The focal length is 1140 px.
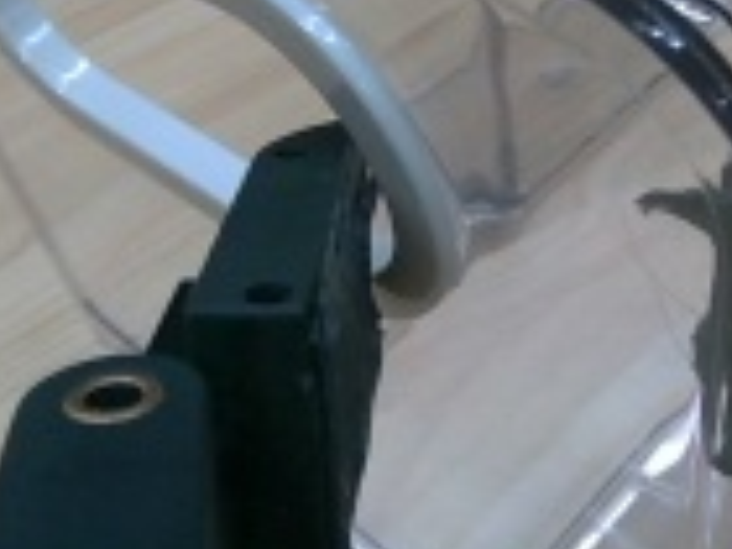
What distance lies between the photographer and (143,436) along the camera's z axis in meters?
0.074

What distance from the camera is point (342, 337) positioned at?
0.092 meters

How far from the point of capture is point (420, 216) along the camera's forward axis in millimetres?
103

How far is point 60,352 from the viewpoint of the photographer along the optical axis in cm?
24.4

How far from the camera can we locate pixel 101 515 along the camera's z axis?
6.7 cm

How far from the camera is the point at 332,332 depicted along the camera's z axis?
87 mm
